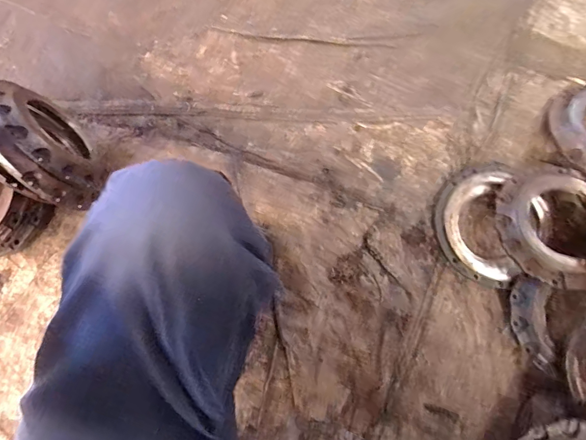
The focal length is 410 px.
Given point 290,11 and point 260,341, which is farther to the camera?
point 290,11

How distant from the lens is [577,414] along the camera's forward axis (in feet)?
1.953

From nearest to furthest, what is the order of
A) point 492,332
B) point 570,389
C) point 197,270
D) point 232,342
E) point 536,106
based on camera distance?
point 197,270 < point 232,342 < point 570,389 < point 492,332 < point 536,106

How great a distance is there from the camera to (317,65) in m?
0.783

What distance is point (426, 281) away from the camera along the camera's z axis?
0.712 meters

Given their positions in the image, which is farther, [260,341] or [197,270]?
[260,341]

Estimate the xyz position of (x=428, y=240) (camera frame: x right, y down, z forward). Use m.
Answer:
(0.239, 0.037, 0.729)

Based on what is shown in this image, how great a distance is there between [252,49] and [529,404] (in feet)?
2.530

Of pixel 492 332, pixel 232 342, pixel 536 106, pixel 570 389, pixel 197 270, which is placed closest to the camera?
pixel 197 270

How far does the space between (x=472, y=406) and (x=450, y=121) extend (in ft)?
1.605

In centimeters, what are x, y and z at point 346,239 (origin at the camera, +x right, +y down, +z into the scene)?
(9.4, 3.4, 71.8)

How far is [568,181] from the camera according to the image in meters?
0.688

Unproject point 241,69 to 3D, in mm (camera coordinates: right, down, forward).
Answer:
(-98, -285, 772)

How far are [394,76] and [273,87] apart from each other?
232 mm

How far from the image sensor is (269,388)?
676 millimetres

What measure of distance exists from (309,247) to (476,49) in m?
0.493

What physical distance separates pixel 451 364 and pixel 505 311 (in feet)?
0.416

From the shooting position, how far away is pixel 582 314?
63.8cm

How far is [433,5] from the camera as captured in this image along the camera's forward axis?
2.637 feet

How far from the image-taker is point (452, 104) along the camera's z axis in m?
0.770

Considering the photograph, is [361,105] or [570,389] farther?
[361,105]

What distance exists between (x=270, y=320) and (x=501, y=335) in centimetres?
38.3

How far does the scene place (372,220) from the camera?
732mm
